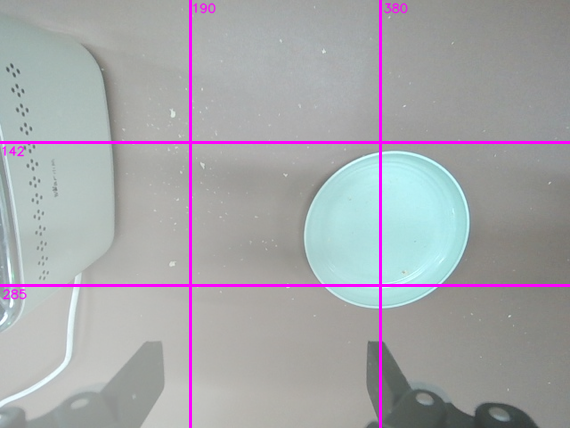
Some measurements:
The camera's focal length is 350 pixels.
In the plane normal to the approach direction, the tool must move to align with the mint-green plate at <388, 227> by 5 in right and 1 in up.
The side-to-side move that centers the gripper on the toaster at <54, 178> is 7 in left.
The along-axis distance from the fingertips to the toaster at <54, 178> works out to 5 in.
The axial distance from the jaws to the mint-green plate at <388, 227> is 11 in.
